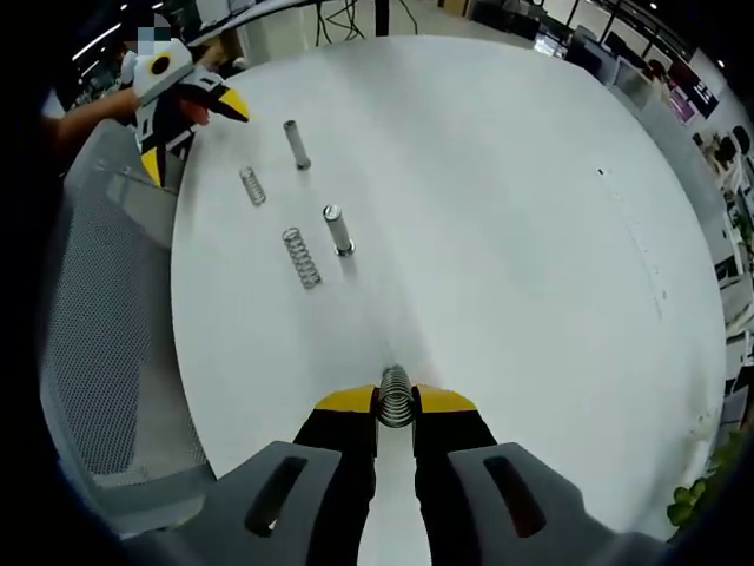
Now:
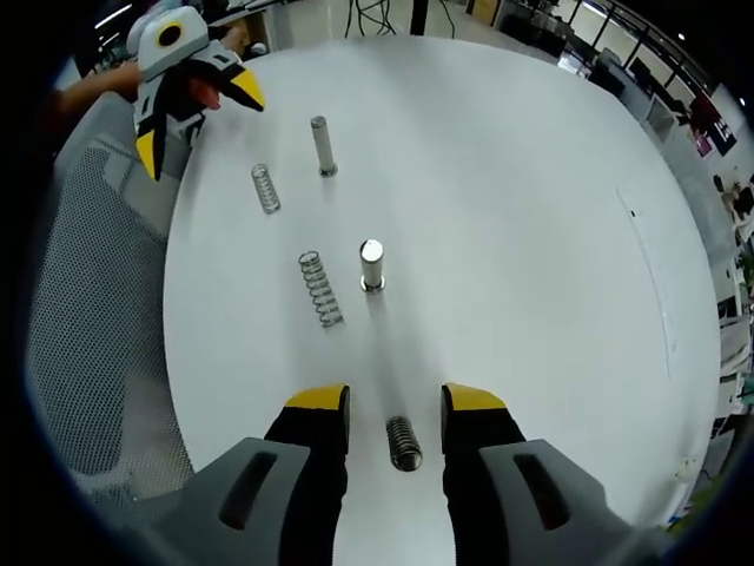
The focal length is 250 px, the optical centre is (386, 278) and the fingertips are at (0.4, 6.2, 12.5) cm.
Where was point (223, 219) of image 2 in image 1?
[219, 216]
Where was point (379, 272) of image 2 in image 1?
[347, 236]
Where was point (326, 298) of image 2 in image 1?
[307, 265]
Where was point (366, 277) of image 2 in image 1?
[338, 243]
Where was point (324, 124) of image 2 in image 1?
[295, 126]
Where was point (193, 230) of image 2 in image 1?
[194, 229]
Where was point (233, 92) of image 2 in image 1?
[221, 108]
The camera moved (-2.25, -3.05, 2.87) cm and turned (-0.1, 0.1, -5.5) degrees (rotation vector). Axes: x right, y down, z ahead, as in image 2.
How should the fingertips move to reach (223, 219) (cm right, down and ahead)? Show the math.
Same point in image 1: (219, 216)
Lens distortion: too large to triangulate
Depth by eye ≈ 18.6 cm
Right of the camera ≈ -14.7 cm
Down from the camera ≈ -5.3 cm
Offset = (right, down, depth) - fingertips = (-14.7, -5.3, 18.6) - (0.4, 6.2, 12.5) = (-15.1, -11.5, 6.1) cm
If I closed now, would that point be between the fingertips? no
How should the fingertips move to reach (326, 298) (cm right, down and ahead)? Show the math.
Same point in image 1: (307, 265)
Lens distortion: small
With the camera's turn undone = (307, 265) rotated by (0.1, -0.1, 5.5) degrees = (308, 257)
Disparity in y = 257 - 298 = -41 px
Pixels from centre = 257 - 278 = -21 px
Depth = (focal length * move down - pixels from centre * move ahead) / disparity = (250 * (-3.05) - (-21) * 2.87) / (-41) = (-762.5 - (-60.27)) / (-41) = -702.23 / (-41) = 17.1 cm
Right of the camera = (x - centre x) * depth / focal length = (326 - 386) * 17.1 / 250 = -4.1 cm
Down from the camera = (y - centre y) * depth / focal length = (298 - 278) * 17.1 / 250 = 1.4 cm
Offset = (right, down, depth) - fingertips = (-4.1, 1.4, 17.1) - (0.4, 6.2, 12.5) = (-4.5, -4.8, 4.6) cm
If I closed now, would that point be between the fingertips? no
